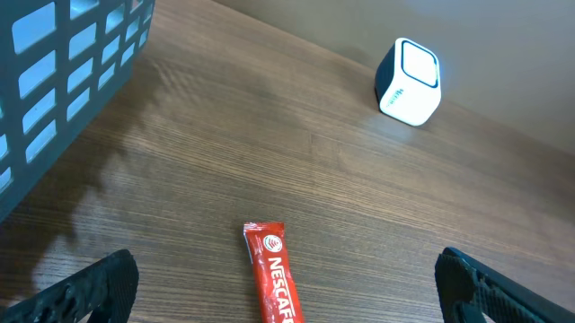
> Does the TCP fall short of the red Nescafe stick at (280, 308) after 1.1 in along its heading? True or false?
true
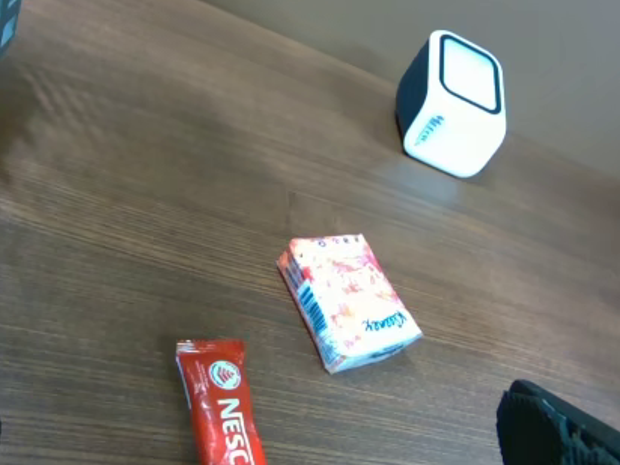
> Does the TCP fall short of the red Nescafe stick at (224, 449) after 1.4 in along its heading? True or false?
true
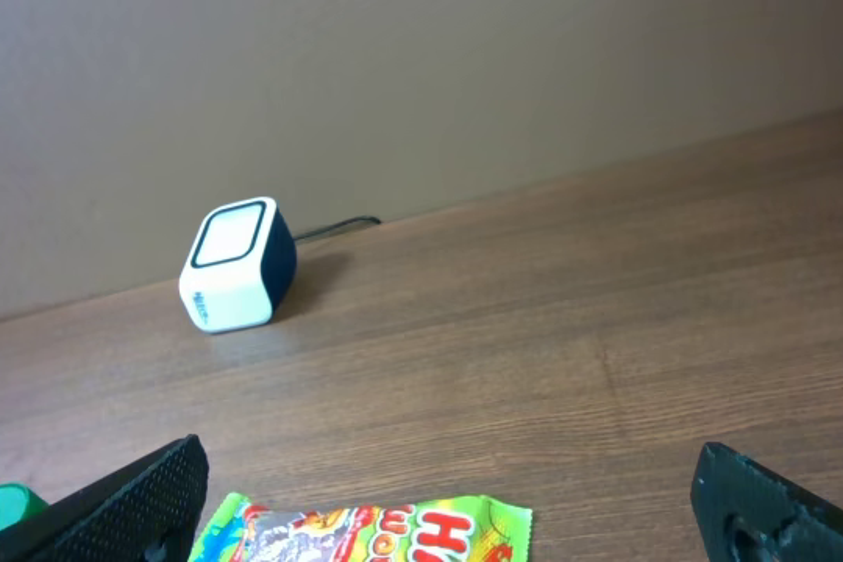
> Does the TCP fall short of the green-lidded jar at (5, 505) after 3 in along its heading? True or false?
true
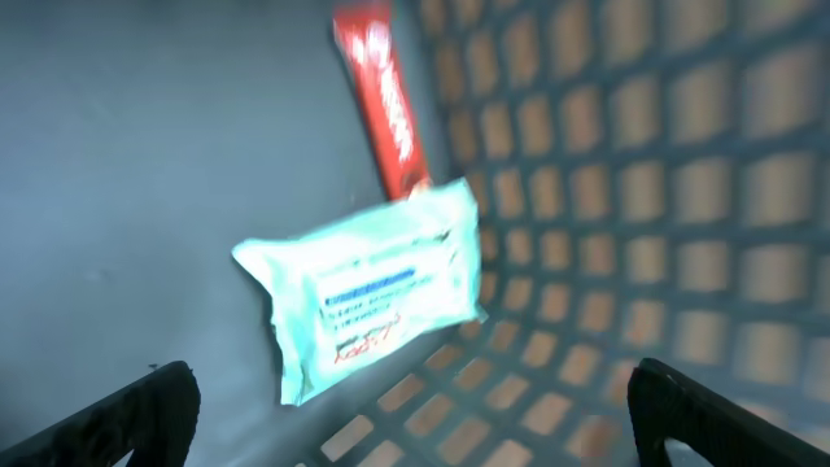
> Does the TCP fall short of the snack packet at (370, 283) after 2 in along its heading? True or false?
true
